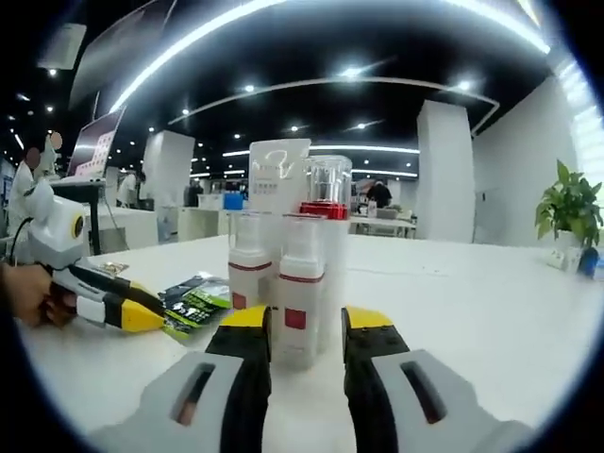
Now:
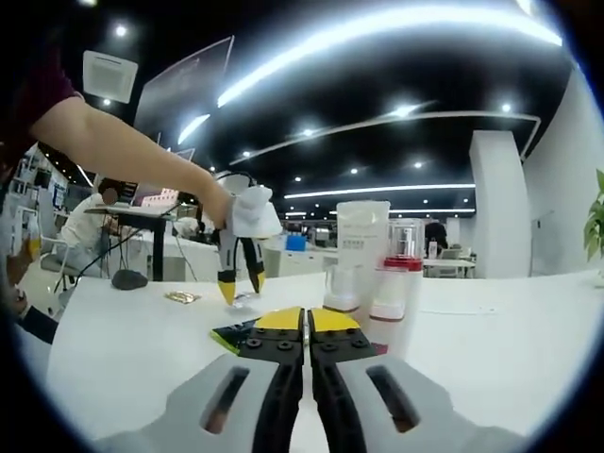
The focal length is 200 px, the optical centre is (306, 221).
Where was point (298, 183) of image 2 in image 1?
[237, 140]
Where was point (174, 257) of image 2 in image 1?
[111, 229]
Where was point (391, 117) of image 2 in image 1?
[338, 77]
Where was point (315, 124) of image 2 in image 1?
[258, 80]
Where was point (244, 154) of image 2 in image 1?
[183, 112]
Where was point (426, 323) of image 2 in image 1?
[363, 281]
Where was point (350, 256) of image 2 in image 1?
[261, 202]
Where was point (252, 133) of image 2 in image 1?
[192, 90]
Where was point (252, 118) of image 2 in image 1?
[194, 75]
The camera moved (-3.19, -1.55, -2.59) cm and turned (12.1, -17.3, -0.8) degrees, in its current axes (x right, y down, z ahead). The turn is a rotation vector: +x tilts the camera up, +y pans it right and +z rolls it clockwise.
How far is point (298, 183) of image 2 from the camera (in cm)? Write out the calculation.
Same point in image 1: (237, 140)
Lens distortion: too large to triangulate
Depth by eye ≈ 510.3 cm
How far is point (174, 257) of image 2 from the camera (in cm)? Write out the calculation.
Same point in image 1: (111, 229)
Lens distortion: too large to triangulate
Depth by eye ≈ 160.2 cm
